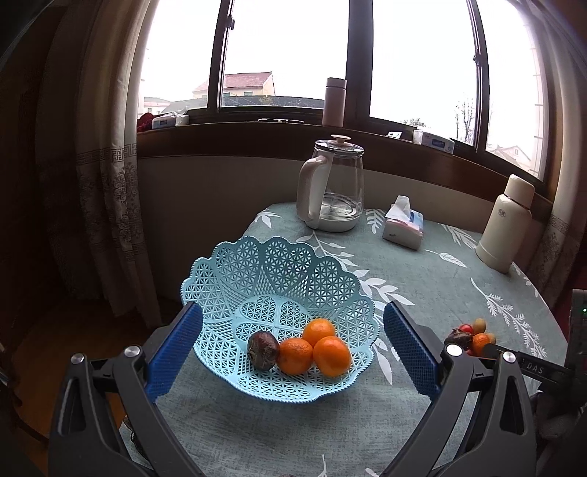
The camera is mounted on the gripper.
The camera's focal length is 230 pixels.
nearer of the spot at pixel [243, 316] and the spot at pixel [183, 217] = spot at pixel [243, 316]
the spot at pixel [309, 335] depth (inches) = 8.9
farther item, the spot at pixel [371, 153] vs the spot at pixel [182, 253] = spot at pixel [182, 253]
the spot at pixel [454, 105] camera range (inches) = 23.9
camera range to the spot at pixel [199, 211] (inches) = 31.1
